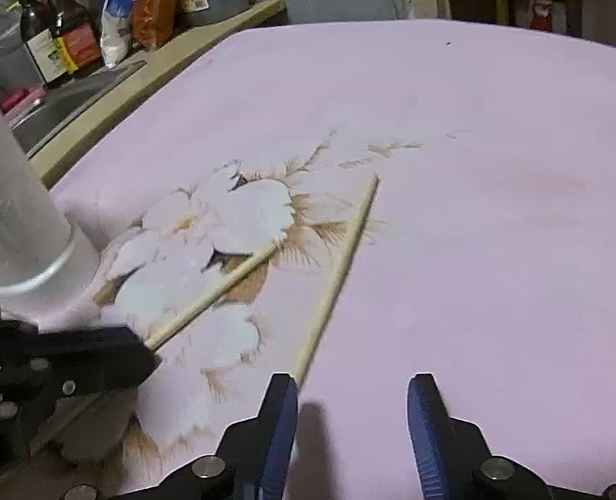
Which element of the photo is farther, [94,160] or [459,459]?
[94,160]

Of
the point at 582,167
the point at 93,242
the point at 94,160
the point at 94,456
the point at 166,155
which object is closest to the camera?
the point at 94,456

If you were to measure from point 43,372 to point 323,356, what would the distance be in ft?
0.323

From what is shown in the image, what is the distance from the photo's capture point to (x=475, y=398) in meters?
0.119

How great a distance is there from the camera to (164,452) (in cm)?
13.5

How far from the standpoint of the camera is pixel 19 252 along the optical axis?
190 millimetres

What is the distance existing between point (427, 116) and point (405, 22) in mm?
177

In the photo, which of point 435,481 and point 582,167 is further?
point 582,167

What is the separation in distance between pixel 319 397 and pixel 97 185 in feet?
0.815

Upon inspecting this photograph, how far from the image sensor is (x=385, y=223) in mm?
186

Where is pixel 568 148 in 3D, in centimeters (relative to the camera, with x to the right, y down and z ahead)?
(13.2, -5.5, 18.8)

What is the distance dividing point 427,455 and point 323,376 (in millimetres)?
61

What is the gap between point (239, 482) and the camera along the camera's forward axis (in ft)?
0.243

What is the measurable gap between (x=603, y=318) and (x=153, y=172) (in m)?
0.271

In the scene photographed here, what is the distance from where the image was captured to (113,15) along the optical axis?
0.585m

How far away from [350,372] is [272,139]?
165mm

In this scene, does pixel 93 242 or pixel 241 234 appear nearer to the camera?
pixel 241 234

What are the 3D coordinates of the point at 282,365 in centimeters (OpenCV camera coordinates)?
(-1.0, 4.1, 15.0)

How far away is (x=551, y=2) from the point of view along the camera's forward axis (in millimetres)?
1165

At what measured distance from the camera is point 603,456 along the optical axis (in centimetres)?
9.1

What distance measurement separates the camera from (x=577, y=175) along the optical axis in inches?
6.81

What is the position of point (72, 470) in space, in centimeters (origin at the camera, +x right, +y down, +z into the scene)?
(-9.4, 8.3, 13.3)

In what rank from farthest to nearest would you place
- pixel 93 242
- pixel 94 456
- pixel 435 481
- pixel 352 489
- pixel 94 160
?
1. pixel 94 160
2. pixel 93 242
3. pixel 94 456
4. pixel 352 489
5. pixel 435 481
